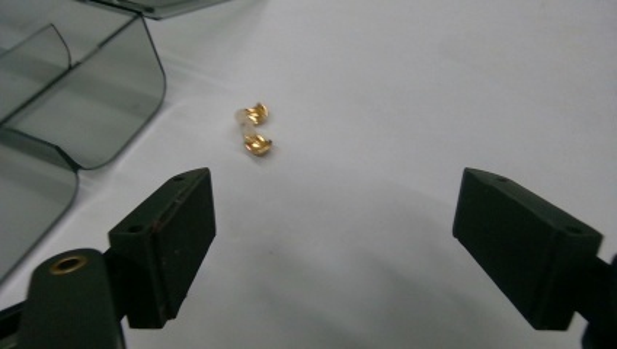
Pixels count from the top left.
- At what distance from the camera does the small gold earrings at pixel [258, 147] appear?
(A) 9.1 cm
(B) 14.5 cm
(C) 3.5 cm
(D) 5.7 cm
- (B)
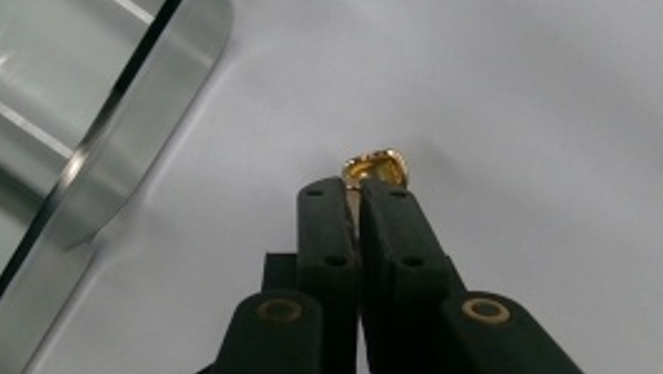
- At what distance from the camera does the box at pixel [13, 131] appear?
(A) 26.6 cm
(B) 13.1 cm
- (B)
